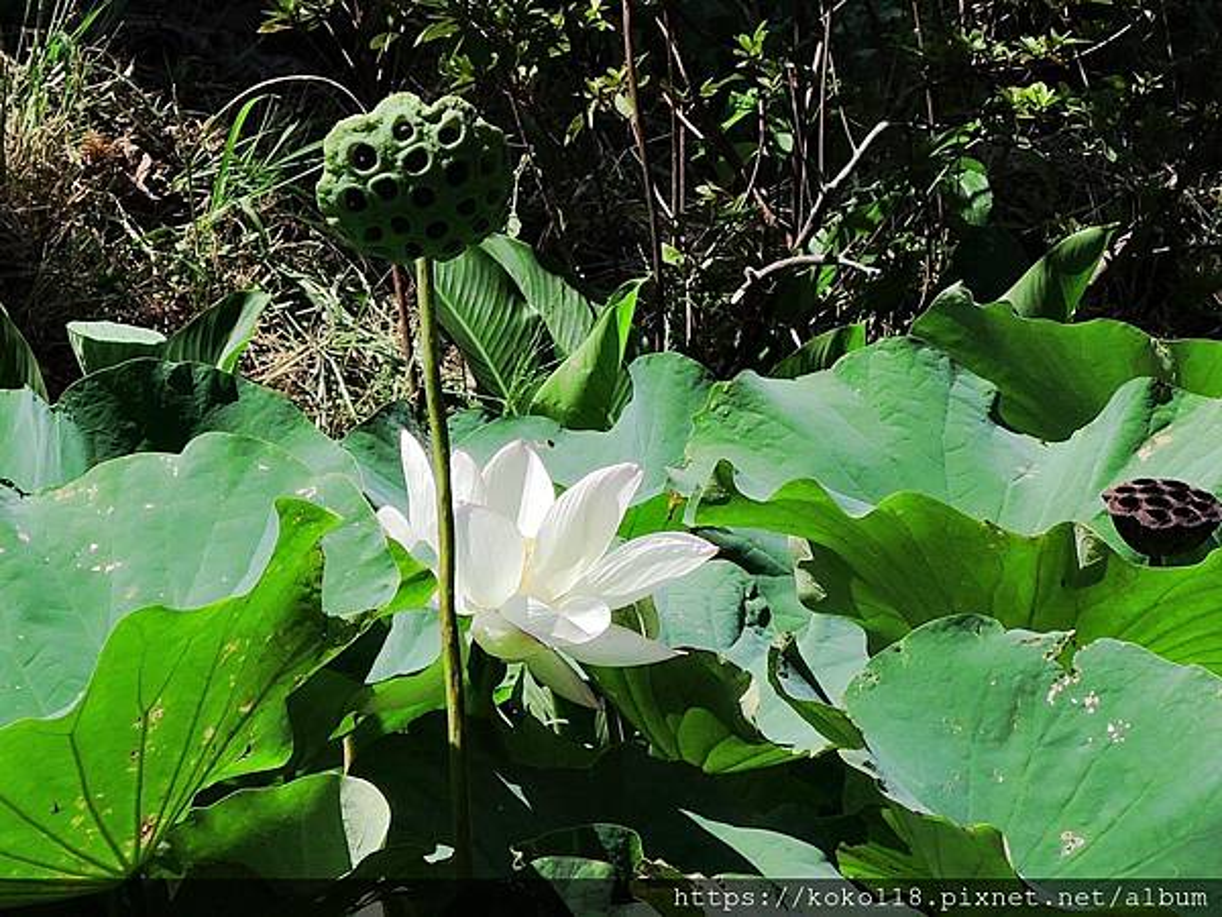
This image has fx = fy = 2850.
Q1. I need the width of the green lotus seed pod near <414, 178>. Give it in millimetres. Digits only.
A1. 96

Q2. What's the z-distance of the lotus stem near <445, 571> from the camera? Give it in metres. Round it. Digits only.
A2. 1.44

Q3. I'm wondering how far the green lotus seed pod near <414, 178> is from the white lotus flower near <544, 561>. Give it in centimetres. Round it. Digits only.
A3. 38

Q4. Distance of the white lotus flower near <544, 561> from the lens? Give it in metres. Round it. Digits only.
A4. 1.73

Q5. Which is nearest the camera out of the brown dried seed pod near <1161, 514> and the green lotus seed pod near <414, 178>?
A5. green lotus seed pod

